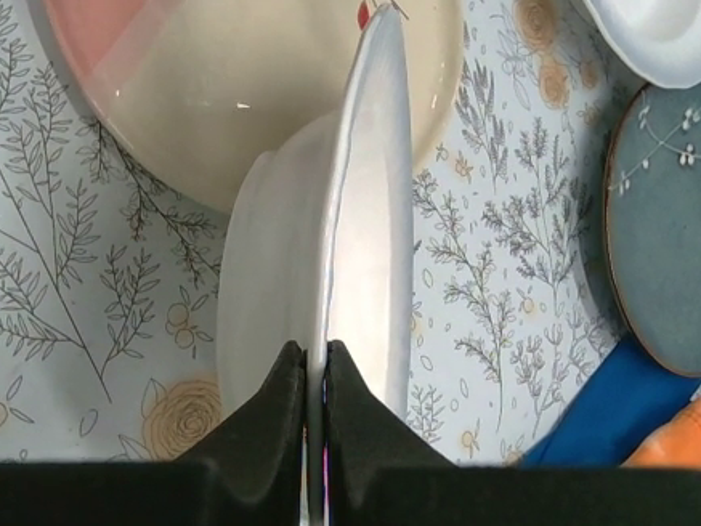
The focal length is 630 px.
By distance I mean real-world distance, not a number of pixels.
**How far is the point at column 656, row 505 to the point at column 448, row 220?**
32.0 cm

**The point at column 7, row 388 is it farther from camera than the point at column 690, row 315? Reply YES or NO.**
NO

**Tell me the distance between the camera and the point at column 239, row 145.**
26.8 cm

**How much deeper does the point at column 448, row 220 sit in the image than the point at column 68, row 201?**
11.3 cm

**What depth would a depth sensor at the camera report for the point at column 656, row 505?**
3.3 cm

